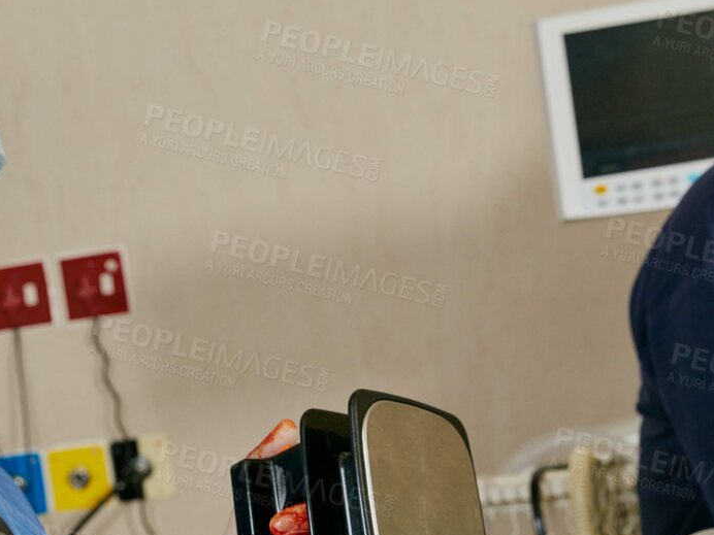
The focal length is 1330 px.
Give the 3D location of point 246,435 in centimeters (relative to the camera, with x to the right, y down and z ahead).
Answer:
(-20, 30, 233)

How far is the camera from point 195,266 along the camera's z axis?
235 cm

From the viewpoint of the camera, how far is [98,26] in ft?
7.68

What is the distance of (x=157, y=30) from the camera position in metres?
2.34

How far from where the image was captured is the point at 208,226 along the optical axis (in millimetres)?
2346

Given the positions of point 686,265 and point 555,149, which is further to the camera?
point 555,149

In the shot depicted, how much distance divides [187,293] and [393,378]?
0.39 m

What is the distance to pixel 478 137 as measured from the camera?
2341mm

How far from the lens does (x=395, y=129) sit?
233 centimetres

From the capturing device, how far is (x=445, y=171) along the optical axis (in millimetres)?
2338

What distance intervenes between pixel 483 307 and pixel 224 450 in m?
0.52

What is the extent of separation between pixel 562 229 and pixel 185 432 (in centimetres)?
74

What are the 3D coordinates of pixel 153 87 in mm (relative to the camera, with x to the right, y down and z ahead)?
(-358, -316, 2340)

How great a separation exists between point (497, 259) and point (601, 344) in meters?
0.23

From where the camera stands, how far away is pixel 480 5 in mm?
2334

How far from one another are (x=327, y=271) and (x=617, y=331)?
50 centimetres

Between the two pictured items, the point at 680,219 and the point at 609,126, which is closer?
the point at 680,219

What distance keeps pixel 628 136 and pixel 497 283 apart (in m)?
0.33

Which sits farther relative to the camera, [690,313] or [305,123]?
[305,123]

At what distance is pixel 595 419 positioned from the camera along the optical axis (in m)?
2.33

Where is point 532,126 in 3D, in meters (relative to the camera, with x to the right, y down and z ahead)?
(0.30, -0.24, 2.34)
